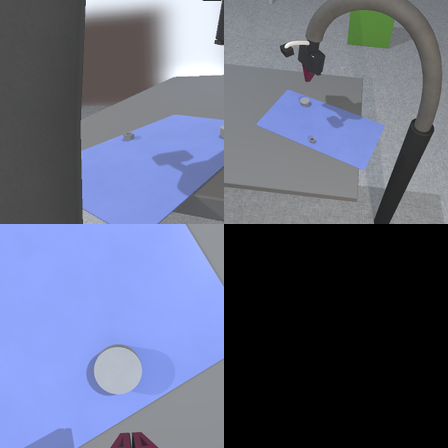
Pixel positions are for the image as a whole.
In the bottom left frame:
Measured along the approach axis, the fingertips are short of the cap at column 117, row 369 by 9.0 centimetres.
